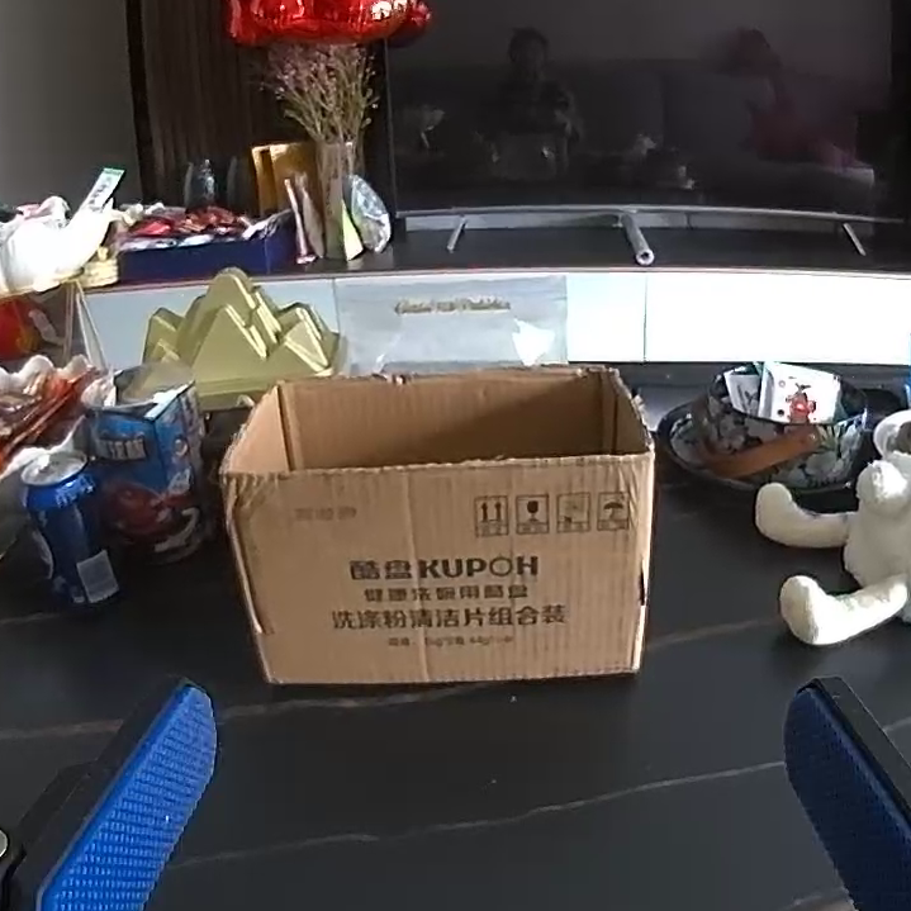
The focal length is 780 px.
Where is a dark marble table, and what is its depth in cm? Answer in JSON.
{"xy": [549, 855], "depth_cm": 35.5}
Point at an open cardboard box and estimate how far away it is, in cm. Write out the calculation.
Location: (442, 530)
Edge pixels: (229, 536), (653, 519)
Size in pixels = √((653 - 229)² + (536 - 519)²) = 424 px
True size ≈ 23.2 cm
Distance from the camera = focal length × true size / size in pixels = 780 × 23.2 / 424 = 42.7 cm
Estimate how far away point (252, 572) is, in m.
0.423
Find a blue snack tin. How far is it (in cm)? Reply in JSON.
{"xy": [151, 463], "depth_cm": 55.8}
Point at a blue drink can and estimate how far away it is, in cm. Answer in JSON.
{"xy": [72, 530], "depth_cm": 50.4}
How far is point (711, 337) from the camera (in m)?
1.579
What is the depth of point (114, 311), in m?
1.606
